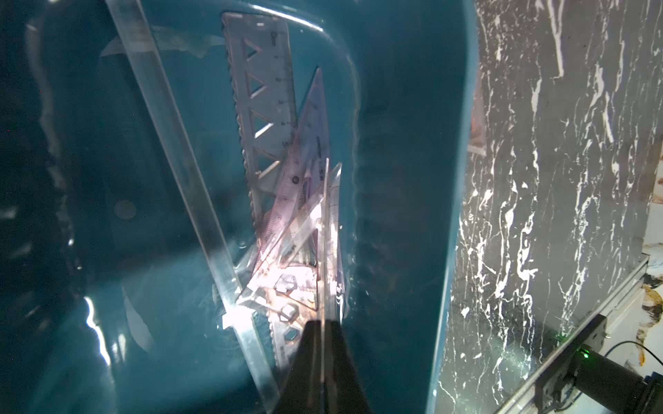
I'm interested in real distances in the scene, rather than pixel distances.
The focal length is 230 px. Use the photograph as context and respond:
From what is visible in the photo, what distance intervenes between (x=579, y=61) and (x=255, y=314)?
37.6 centimetres

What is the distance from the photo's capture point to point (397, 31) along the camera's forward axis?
0.10 m

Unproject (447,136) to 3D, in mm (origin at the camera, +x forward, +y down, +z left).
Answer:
(95, -25, -51)

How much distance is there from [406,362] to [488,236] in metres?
0.16

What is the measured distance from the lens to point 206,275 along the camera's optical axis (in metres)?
0.12

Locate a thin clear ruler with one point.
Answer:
[326,233]

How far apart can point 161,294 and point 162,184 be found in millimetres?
51

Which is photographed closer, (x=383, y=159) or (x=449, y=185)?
(x=449, y=185)

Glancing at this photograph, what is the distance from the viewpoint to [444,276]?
102mm

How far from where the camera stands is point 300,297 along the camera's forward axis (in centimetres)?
14.1

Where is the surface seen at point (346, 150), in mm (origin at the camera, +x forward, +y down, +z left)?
(140, -29, -14)

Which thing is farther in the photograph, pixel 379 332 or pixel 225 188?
pixel 379 332

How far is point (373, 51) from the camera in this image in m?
0.12

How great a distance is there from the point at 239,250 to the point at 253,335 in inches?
2.00

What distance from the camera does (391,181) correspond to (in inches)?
4.90

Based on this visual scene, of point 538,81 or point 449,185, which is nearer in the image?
point 449,185

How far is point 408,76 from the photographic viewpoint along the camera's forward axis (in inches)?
4.21

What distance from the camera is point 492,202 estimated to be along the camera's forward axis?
0.716 ft
